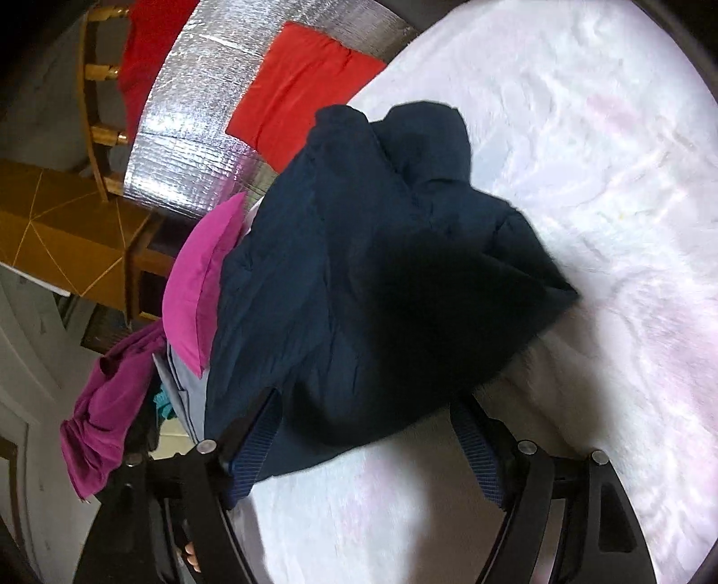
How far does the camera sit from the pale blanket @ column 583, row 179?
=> About 7.6 cm.
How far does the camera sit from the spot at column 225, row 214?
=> About 44.7 cm.
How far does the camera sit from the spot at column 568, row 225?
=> About 8.1 cm.
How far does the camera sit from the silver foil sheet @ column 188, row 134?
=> About 58.5 cm.
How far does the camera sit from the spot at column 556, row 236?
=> About 8.5 cm.
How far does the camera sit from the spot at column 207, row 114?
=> About 55.4 cm.
